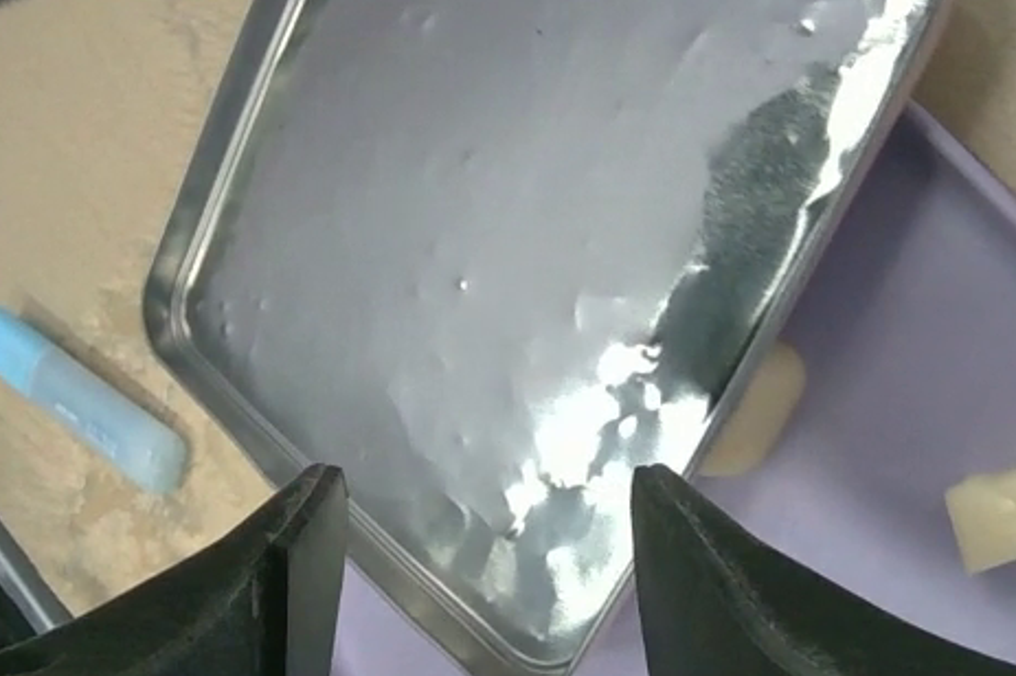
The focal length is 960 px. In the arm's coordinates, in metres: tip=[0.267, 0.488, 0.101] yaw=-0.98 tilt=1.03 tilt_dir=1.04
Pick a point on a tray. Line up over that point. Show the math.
Tray: pixel (573, 62)
Spot straight below the gripper: (706, 449)
Gap right in the picture: about -0.024 m
Gap up in the picture: about 0.087 m
Picture right, in the arm's axes = (cos(yaw), sin(yaw)) = (cos(-0.98), sin(-0.98)) = (0.557, -0.830)
Picture up, in the arm's axes = (-sin(yaw), cos(yaw)) = (0.830, 0.557)
Move = gap right * picture right + gap up * picture up = -0.024 * (0.557, -0.830) + 0.087 * (0.830, 0.557) = (0.059, 0.068) m
Goal = tip + move = (0.267, 0.488) + (0.059, 0.068) = (0.326, 0.556) m
Distance to move = sqrt(0.059^2 + 0.068^2) = 0.090 m
Already lined up (within 0.02 m)? 0.090 >= 0.02, so no
